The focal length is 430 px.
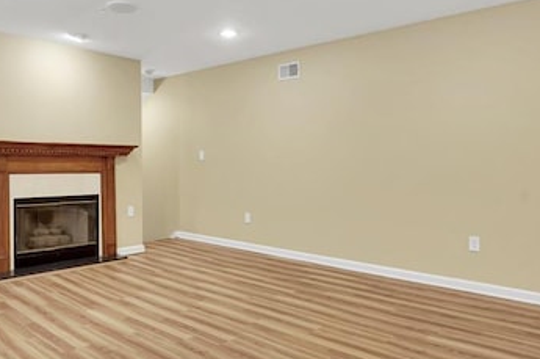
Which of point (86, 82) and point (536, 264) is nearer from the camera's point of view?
point (536, 264)

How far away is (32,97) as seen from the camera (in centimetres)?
439

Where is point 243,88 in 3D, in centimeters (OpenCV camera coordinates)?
(-40, -123, 588)

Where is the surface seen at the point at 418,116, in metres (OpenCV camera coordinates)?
(1.42, -0.62, 4.55)

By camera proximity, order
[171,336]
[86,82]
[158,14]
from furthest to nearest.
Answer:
[86,82] → [158,14] → [171,336]

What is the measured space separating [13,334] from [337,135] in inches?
147

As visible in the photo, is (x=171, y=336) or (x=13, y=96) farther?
(x=13, y=96)

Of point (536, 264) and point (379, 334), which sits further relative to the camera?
point (536, 264)

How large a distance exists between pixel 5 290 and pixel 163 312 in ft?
5.31

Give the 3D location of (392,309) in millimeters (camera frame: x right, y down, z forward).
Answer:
(923, 1024, 3597)

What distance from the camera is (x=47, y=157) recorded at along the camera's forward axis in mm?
4472

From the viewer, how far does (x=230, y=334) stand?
290 centimetres

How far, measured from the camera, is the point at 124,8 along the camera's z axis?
144 inches

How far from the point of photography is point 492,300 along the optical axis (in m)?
4.00

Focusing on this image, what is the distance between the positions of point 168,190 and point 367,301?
3.93m

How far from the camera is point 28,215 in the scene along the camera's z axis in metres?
4.40

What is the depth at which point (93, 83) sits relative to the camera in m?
4.98

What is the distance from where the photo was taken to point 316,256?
5.20m

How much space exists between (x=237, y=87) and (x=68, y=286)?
11.2ft

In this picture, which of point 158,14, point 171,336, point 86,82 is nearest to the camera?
point 171,336

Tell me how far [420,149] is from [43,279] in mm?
3963

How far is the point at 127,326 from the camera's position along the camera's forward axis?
2.93 metres

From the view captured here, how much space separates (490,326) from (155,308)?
8.01 ft
